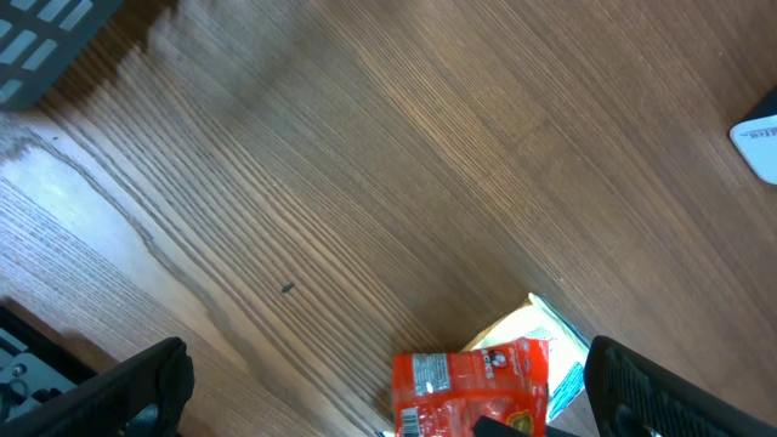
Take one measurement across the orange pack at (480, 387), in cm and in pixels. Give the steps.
Real span: about 13.8 cm
Endpoints: (392, 387), (545, 387)
Span in the image = 545 - 392 = 153 px
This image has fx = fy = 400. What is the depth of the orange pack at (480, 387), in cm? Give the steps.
Depth = focal length * real span / span in the image = 400 * 13.8 / 153 = 36.1 cm
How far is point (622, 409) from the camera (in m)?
0.082
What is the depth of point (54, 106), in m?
0.310
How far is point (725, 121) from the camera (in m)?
0.406
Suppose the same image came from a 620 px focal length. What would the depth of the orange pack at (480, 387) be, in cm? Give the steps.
Depth = focal length * real span / span in the image = 620 * 13.8 / 153 = 55.9 cm
